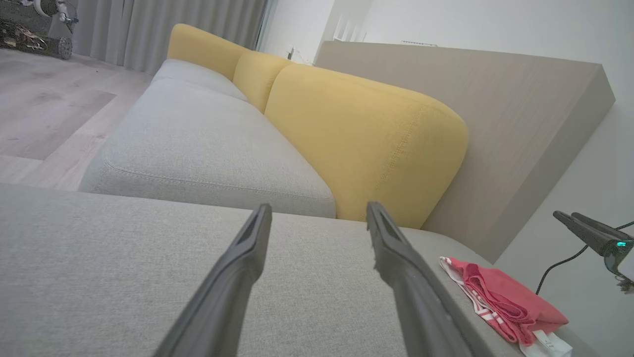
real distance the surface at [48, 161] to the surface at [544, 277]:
1715 millimetres.
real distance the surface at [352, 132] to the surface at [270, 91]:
977 millimetres.
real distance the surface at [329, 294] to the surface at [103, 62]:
3616 millimetres.
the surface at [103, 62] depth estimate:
2548 millimetres.
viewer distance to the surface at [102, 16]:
2441 millimetres.
